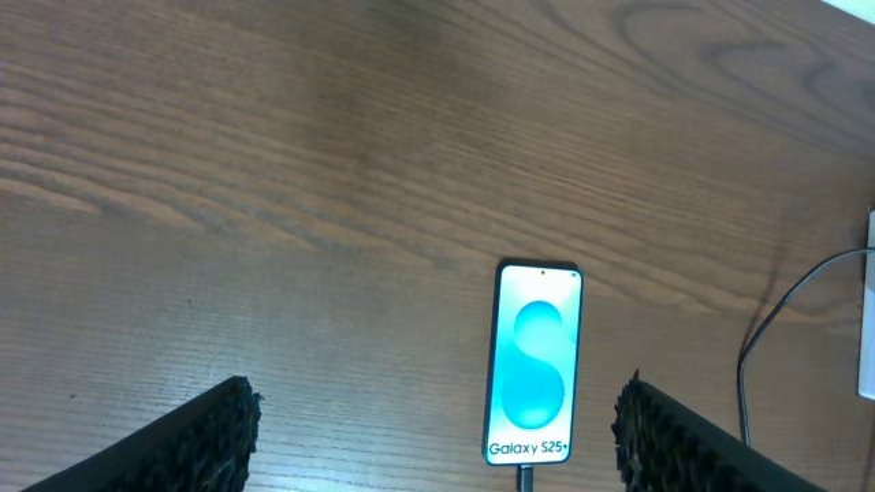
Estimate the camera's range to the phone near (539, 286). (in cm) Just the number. 35.4
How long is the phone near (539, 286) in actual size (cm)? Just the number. 15.8
